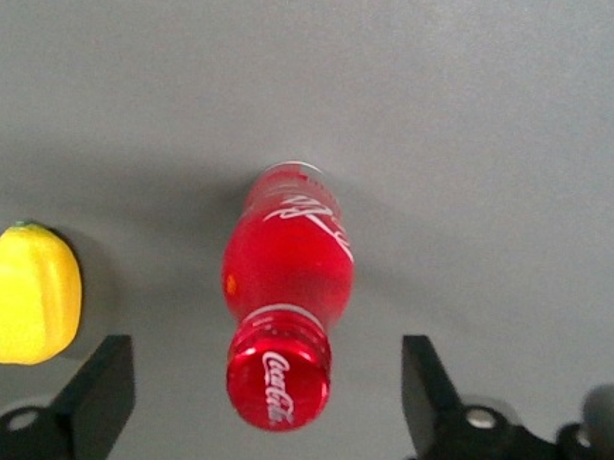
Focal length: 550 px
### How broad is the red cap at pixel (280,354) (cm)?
2.4 cm

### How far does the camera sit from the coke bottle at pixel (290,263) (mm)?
171 mm

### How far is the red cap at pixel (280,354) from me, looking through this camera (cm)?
12.6 cm

